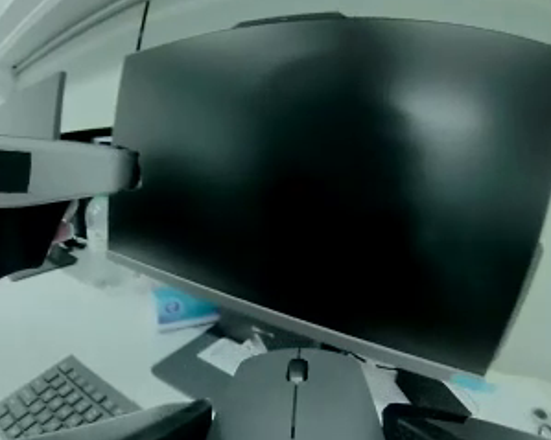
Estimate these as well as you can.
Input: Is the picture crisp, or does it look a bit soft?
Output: It looks a bit soft, with a slight greenish tint.
Input: What's the depth of the keyboard at 65,393 in this frame? Roughly is fine. Write numbers in words.
Output: Twenty-four centimetres
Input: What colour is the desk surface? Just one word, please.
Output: White
Input: What's the camera's distance to point 170,94? Roughly is fine. Write numbers in words.
Output: Thirty-three centimetres
Input: From this vantage point, how far off is point 404,330? Roughly is fine. Write numbers in words.
Output: Twenty-two centimetres
Input: Depth to point 303,439, please. Roughly is fine. Write numbers in words.
Output: Seven centimetres
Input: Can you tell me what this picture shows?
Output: A wide-angle view of a white desk with a large dark monitor, a keyboard, a computer mouse close to the camera and some papers.
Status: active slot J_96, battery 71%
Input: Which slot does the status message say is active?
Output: Slot J_96
